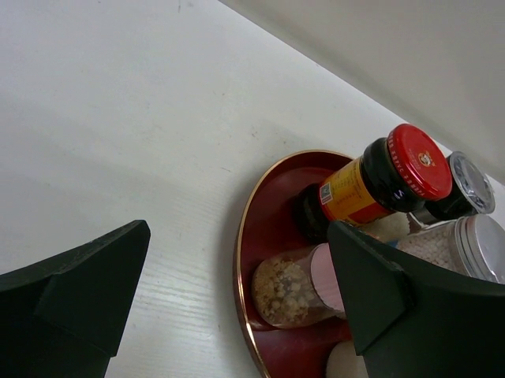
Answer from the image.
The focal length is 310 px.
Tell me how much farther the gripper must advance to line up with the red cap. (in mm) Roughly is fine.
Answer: 82 mm.
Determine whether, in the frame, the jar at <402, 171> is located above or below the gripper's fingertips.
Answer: Above.
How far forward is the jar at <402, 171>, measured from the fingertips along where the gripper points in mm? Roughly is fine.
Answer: 71 mm.
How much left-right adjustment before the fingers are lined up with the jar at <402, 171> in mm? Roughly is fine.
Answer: Right: 118 mm.
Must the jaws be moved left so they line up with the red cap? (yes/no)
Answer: No.
